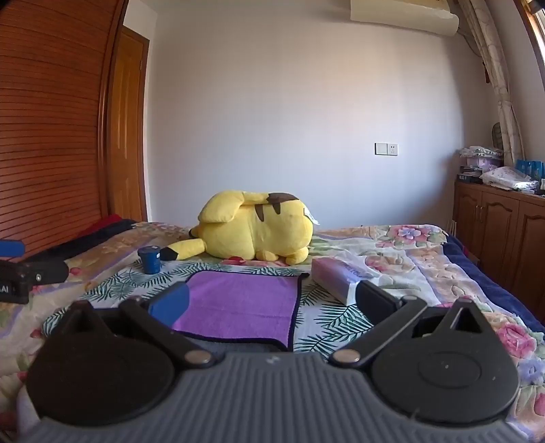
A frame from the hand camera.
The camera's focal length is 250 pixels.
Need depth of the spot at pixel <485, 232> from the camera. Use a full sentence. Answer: As far as I can tell, the spot at pixel <485, 232> is 110 cm from the camera.
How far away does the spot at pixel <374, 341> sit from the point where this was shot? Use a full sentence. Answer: The photo places the spot at pixel <374, 341> at a depth of 6 cm.
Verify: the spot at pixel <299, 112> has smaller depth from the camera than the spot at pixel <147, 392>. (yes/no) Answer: no
